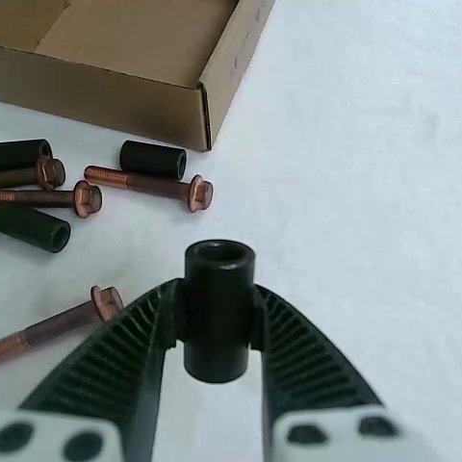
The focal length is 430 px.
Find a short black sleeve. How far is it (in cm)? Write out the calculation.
Location: (219, 322)
Edge pixels: (217, 383), (221, 240)
Size in the image = sqrt((221 - 217)**2 + (383 - 240)**2) = 143 px
Actual size ~ 4.6 cm
Distance from the camera = focal length * actual size / size in the image = 430 * 4.6 / 143 = 13.8 cm
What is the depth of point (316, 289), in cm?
21.9
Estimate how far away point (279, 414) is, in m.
0.083
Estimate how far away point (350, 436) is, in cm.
7.4
